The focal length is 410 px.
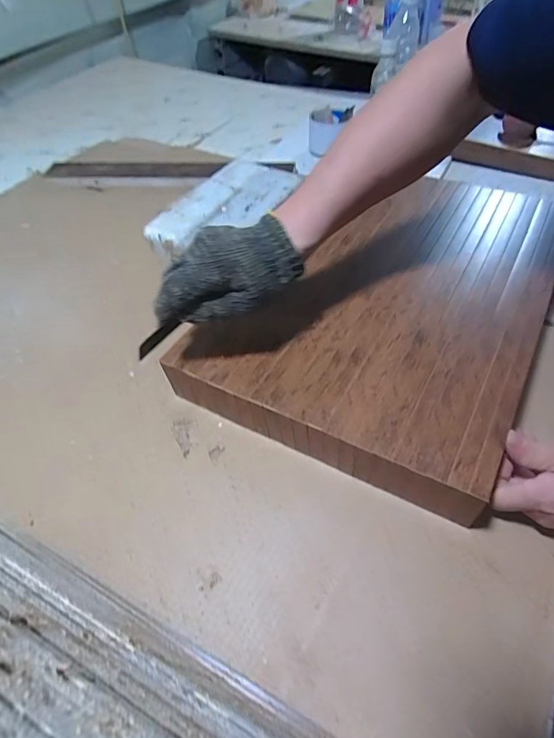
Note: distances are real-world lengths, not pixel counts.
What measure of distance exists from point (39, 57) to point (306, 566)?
1.395 metres

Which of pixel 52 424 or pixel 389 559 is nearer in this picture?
pixel 389 559

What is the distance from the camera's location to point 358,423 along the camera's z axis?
349mm

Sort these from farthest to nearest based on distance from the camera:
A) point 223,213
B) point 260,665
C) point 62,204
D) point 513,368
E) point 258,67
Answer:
point 258,67
point 62,204
point 223,213
point 513,368
point 260,665

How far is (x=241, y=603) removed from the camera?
0.320 m

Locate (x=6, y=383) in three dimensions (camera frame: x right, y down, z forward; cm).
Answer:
(-31.8, 2.0, 50.4)

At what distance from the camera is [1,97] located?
1064 mm

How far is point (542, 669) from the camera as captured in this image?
0.267 metres

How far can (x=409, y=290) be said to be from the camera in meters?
0.453

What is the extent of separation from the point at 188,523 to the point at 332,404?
171mm

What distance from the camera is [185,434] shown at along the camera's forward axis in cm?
43.6

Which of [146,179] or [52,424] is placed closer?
[52,424]

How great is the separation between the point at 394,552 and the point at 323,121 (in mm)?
763

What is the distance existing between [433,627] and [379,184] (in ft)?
1.223

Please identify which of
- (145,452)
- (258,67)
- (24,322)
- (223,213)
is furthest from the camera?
(258,67)

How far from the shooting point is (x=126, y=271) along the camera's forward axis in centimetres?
62.9

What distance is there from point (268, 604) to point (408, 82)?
437 mm

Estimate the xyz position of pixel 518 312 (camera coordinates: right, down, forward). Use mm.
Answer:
(254, -58, 417)

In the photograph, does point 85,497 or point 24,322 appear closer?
point 85,497

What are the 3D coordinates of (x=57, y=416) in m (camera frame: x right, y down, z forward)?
(-0.241, 0.054, 0.465)

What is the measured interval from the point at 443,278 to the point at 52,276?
548 mm

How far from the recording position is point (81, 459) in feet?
1.386

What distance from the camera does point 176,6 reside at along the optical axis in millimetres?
1415
